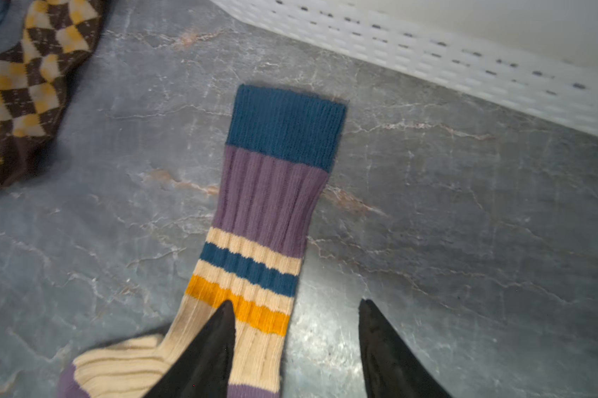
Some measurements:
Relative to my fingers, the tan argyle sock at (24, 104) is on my left.
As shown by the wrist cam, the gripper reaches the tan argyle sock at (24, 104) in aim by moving up.
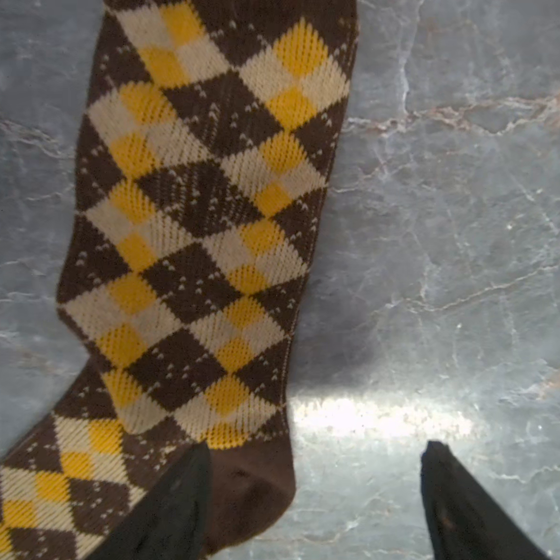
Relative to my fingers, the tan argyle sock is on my left.
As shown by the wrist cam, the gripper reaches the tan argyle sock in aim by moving up.
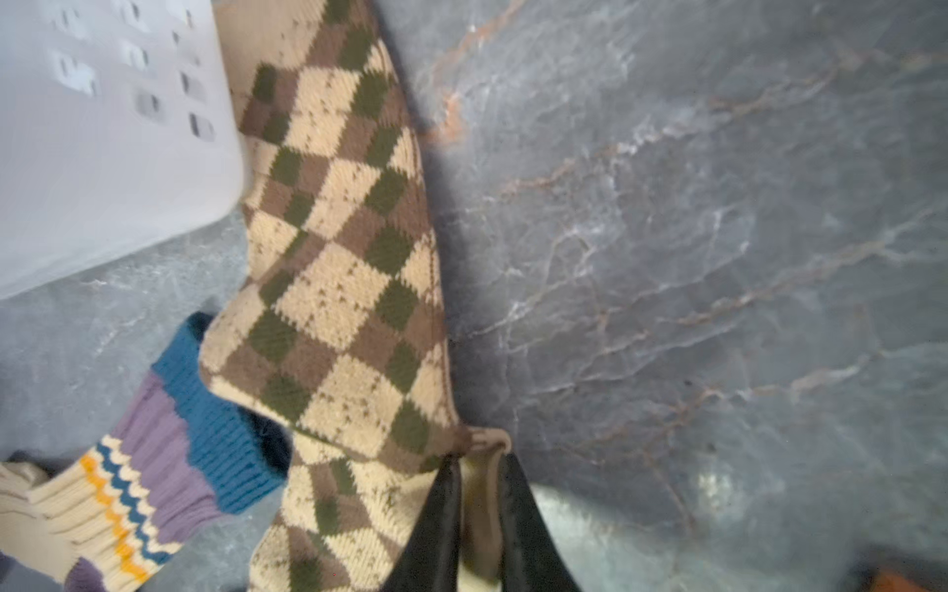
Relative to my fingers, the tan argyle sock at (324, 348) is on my left.
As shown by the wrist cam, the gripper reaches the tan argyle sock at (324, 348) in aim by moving up.
